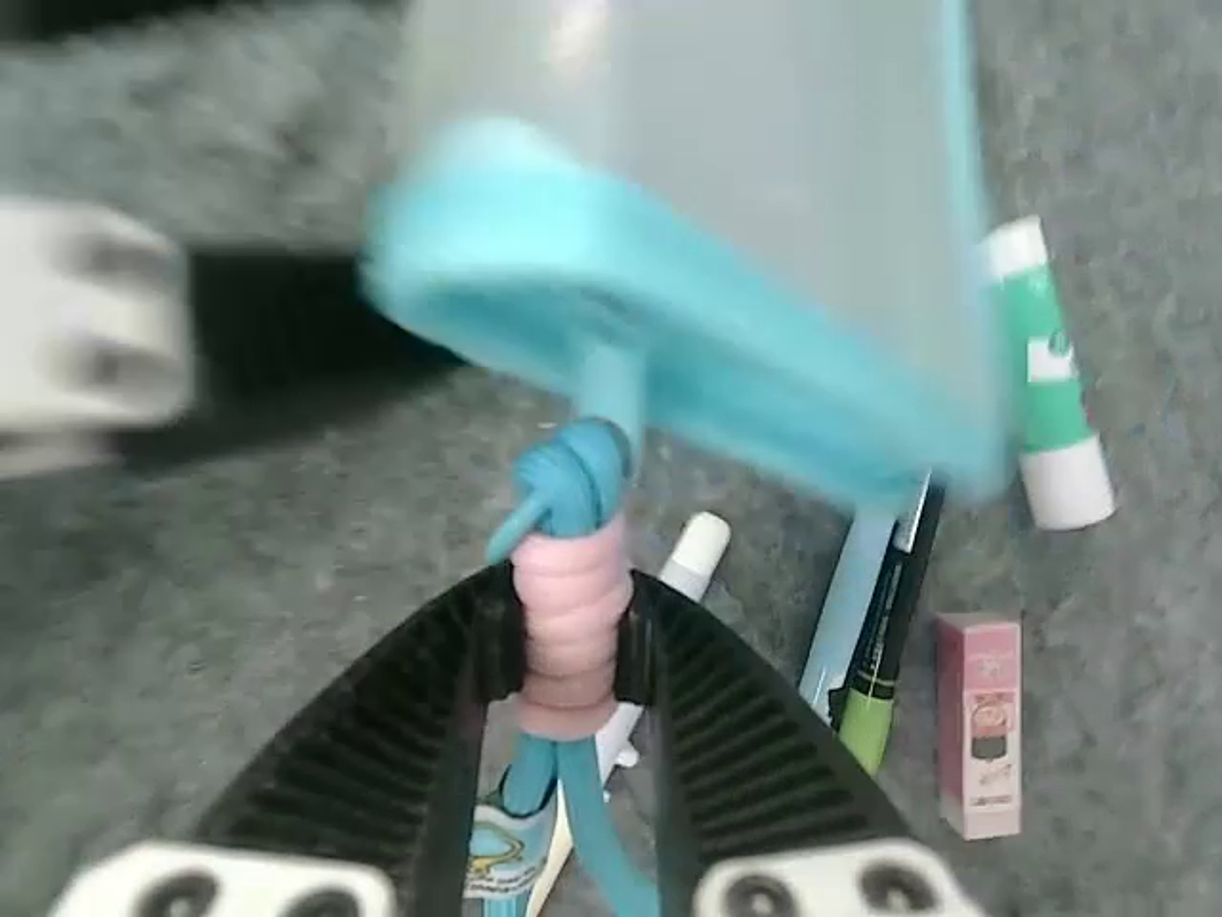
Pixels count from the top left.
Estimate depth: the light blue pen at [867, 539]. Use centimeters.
The camera is 23 centimeters from the light blue pen at [867, 539].

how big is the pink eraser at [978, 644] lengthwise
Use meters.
Roughly 0.06 meters.

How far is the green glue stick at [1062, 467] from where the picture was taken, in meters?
It's roughly 0.22 meters from the lens.

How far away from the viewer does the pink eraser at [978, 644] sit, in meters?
Estimated at 0.23 meters.

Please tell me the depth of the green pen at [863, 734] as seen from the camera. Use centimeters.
Somewhere near 23 centimeters.

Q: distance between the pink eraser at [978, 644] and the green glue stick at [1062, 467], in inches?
Roughly 2 inches in a straight line.

